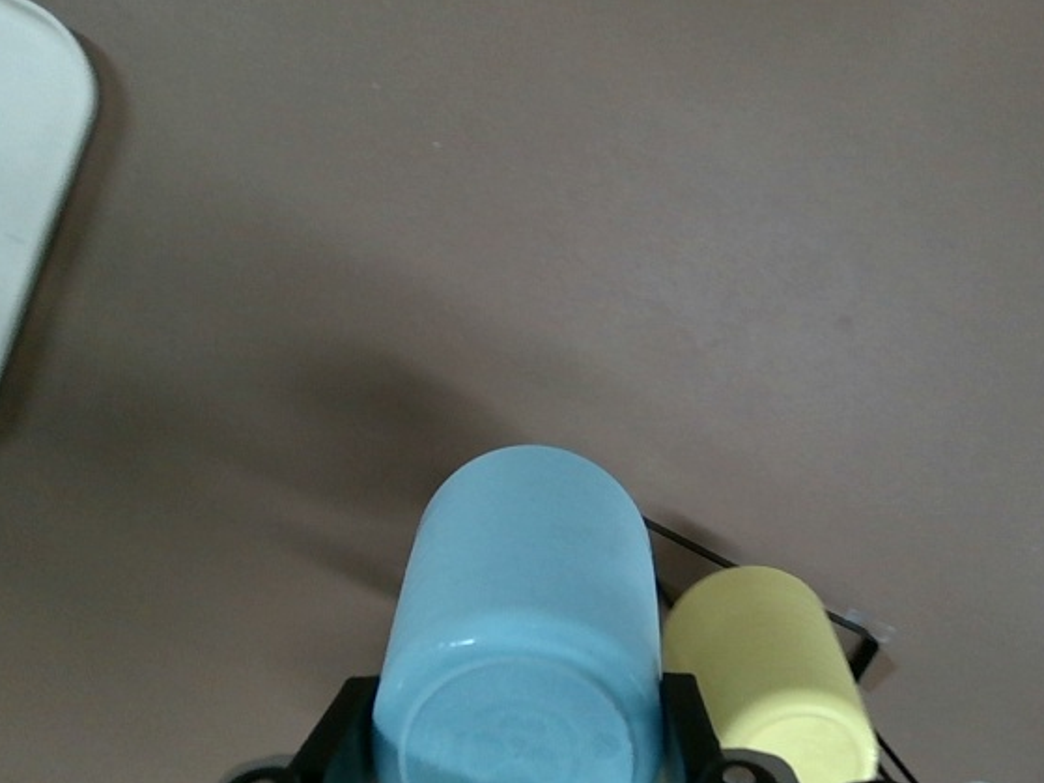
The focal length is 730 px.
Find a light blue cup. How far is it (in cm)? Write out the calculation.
Pixel: (518, 711)
Endpoints: (385, 658), (658, 658)
Span in the image = 658 - 385 = 273 px
Real span: about 5.4 cm
Distance = focal length * real span / span in the image = 730 * 5.4 / 273 = 14.4 cm
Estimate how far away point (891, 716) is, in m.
0.43
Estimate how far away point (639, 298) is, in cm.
37.3
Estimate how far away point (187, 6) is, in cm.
33.4
